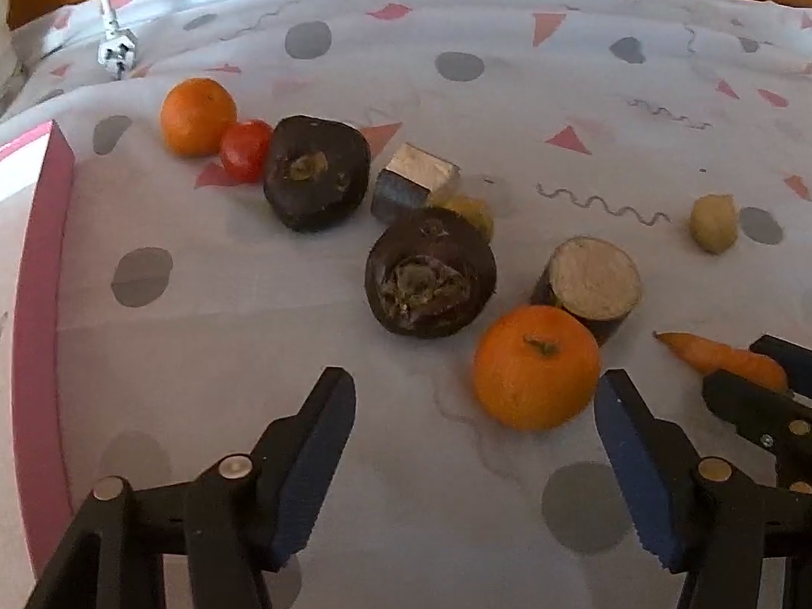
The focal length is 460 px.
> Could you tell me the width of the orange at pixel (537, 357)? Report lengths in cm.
3.8
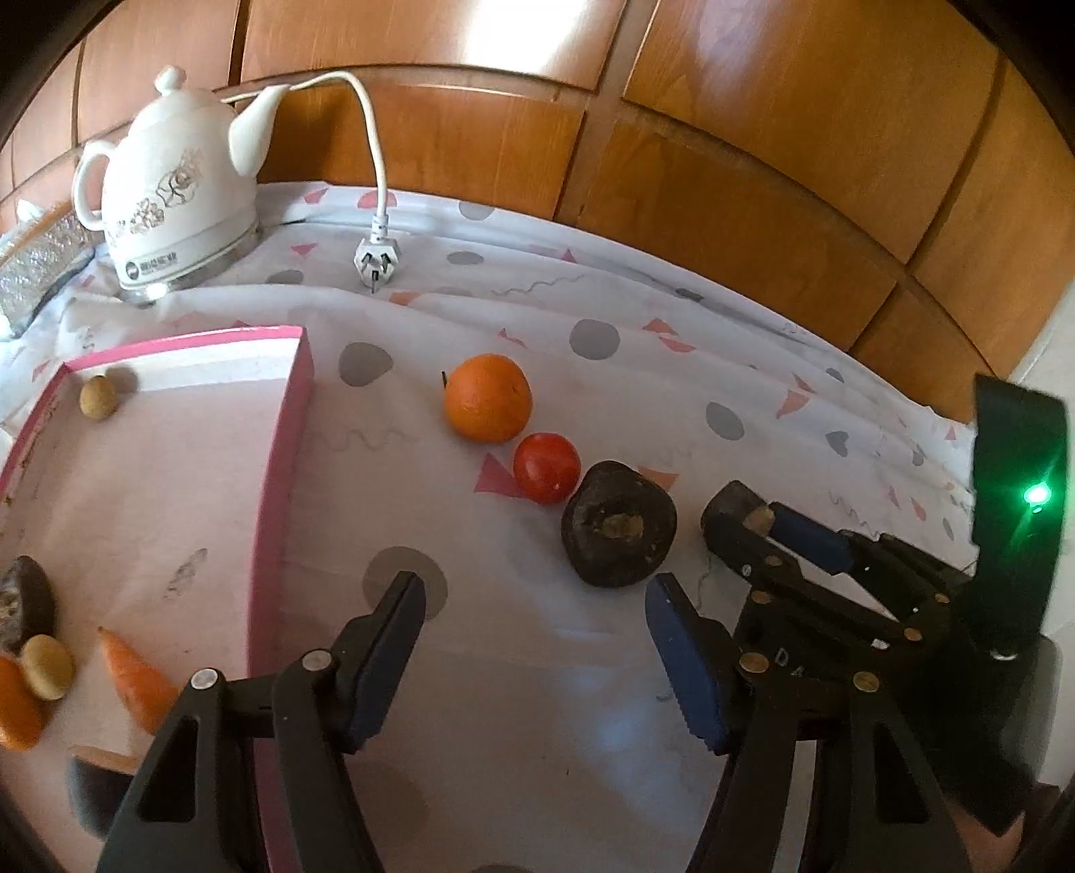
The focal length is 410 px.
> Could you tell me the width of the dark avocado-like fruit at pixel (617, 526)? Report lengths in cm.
4.4
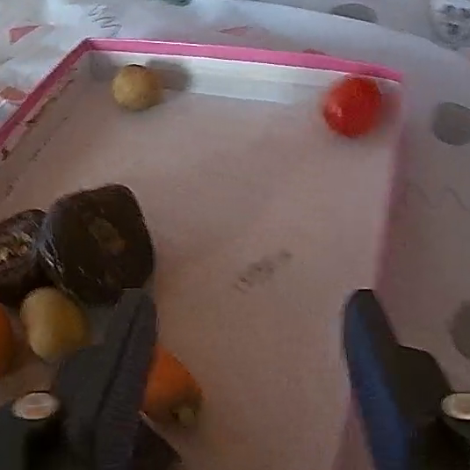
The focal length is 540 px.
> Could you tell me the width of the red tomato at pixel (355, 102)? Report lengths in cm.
2.8
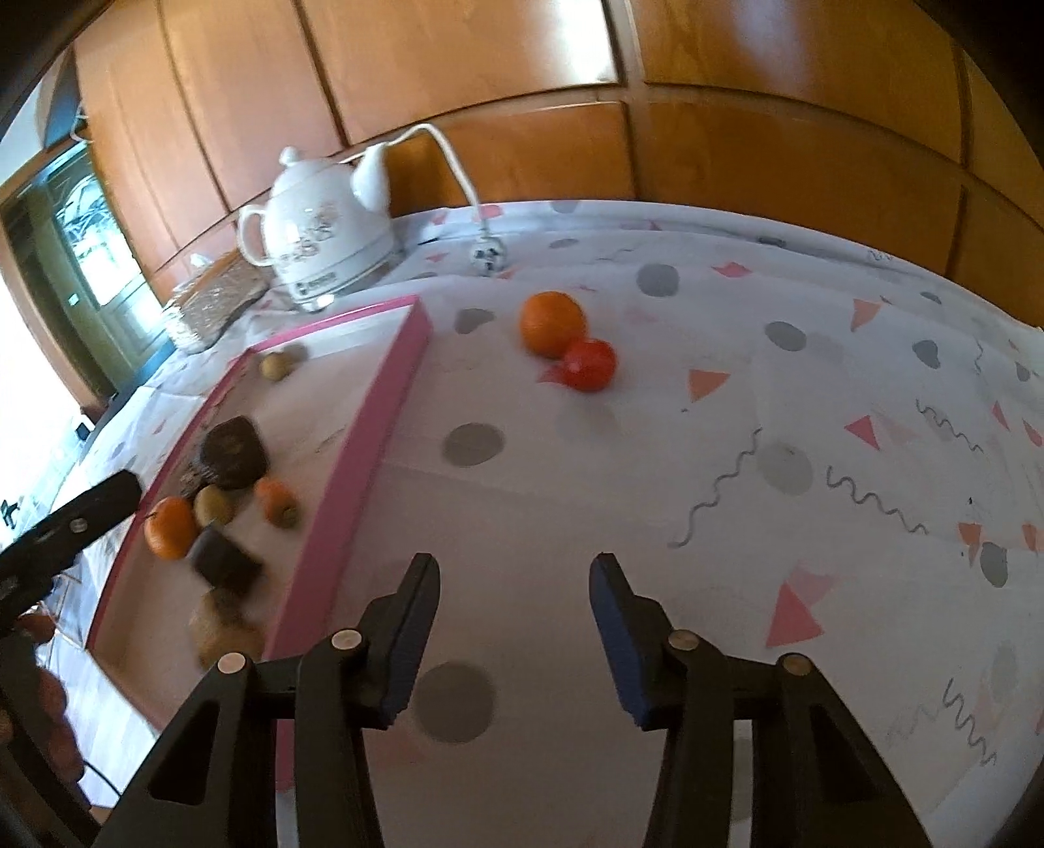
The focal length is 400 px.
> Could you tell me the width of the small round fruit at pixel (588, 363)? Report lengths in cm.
2.9
